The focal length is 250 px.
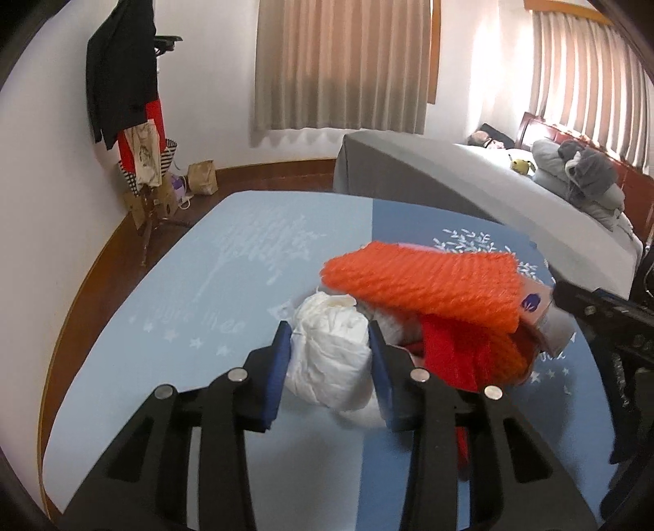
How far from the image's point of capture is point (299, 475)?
11.8cm

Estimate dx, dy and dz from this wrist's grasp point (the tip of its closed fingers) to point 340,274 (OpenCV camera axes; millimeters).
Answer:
(8, -30, 52)

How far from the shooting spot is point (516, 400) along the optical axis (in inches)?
5.89

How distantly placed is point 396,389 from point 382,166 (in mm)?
1271

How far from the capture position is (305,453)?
0.13 meters

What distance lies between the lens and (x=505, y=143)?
6.618ft

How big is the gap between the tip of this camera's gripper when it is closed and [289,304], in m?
0.11

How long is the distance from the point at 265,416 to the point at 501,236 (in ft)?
1.53

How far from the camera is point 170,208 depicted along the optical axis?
56.70 inches

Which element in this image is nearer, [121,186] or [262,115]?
[121,186]

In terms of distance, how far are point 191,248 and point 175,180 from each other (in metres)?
1.75

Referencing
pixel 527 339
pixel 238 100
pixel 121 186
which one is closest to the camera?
pixel 527 339

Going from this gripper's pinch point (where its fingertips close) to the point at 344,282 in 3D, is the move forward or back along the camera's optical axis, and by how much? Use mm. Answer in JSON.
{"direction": "forward", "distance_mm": 49}

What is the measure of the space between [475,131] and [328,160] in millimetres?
1902

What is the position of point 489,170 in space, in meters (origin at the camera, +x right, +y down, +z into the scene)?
(0.850, -0.523, 1.067)

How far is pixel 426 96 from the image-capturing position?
1.82 m

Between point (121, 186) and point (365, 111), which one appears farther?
point (365, 111)

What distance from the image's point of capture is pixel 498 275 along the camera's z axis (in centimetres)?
15.0

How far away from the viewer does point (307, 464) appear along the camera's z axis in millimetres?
124

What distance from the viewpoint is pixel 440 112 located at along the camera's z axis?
2.07m

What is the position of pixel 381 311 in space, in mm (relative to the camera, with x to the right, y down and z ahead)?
(36, 30, 172)

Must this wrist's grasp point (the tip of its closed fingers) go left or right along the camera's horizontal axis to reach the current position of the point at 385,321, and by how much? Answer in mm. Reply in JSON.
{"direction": "right", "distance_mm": 39}

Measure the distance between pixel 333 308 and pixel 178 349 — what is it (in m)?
0.16

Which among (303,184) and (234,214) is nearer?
(234,214)

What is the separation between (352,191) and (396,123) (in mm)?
1017

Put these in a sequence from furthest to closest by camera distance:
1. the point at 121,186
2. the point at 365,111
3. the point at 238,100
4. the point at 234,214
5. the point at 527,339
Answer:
the point at 365,111
the point at 238,100
the point at 121,186
the point at 234,214
the point at 527,339

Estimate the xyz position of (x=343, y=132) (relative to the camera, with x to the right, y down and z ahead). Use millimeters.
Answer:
(122, -1165, 1935)
